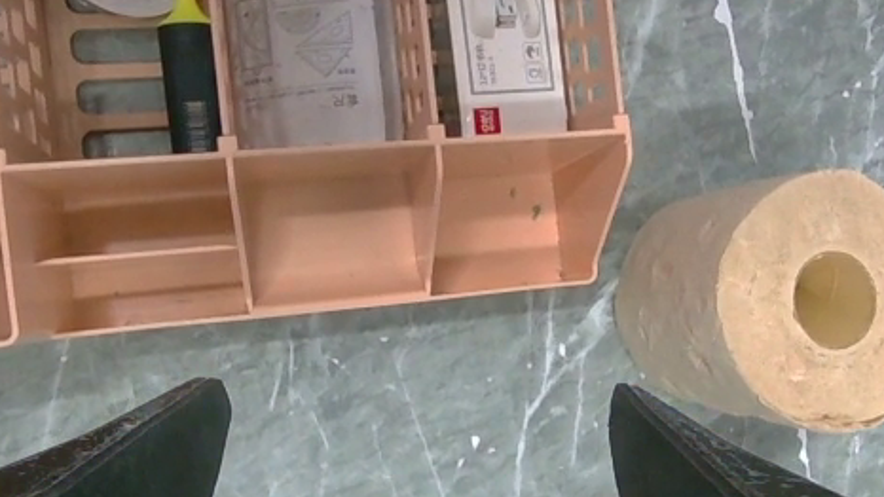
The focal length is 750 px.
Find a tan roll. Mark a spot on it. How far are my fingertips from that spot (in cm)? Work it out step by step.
Where the fingertips would meet: at (449, 406), depth ~ 14.9 cm
Tan roll: at (780, 298), depth ~ 30.6 cm
Ahead = object depth - fingertip depth = 30.6 - 14.9 = 15.7 cm
Right of the fingertips ~ 13.8 cm
Down from the fingertips ~ -2.4 cm
Distance = sqrt(ahead**2 + right**2 + down**2) = sqrt(15.7**2 + 13.8**2 + (-2.4)**2) = 21.0 cm
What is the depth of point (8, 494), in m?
0.086
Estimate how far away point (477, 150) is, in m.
0.313
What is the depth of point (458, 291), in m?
0.357
